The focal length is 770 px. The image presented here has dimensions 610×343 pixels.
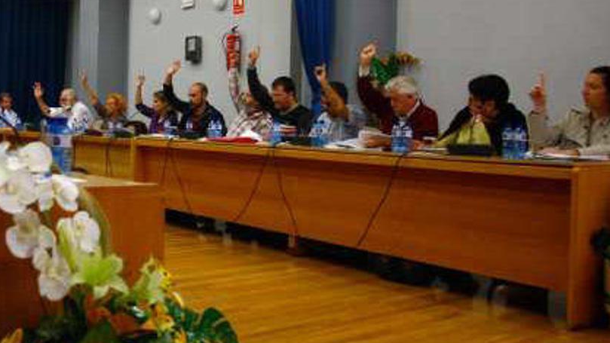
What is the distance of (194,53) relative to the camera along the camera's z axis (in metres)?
7.42

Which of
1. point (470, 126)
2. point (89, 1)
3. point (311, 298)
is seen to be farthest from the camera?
point (89, 1)

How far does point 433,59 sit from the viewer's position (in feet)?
17.3

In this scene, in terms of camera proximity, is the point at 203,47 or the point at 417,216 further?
the point at 203,47

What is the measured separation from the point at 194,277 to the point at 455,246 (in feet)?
3.71

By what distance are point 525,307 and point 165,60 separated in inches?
226

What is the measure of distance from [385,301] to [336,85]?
2.07 m

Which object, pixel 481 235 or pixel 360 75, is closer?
pixel 481 235

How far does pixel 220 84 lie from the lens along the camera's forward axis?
23.7 feet

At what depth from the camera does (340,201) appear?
367 cm

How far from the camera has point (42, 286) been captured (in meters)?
1.06

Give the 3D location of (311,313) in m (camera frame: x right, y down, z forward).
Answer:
(0.02, 0.51, 2.76)

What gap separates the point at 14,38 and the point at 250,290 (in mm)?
7807

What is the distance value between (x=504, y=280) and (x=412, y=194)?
0.54 meters

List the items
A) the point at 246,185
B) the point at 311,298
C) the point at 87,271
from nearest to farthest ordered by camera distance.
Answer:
the point at 87,271
the point at 311,298
the point at 246,185

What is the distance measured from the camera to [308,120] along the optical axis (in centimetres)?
475

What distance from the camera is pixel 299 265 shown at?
12.1ft

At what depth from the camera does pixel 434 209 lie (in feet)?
10.6

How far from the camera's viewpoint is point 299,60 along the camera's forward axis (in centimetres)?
623

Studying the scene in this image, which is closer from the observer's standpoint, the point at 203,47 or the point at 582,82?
the point at 582,82

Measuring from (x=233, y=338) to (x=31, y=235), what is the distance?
44 cm

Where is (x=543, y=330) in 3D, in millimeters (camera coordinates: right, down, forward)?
(823, 550, 2652)

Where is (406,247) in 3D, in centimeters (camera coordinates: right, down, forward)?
(44, 33, 333)
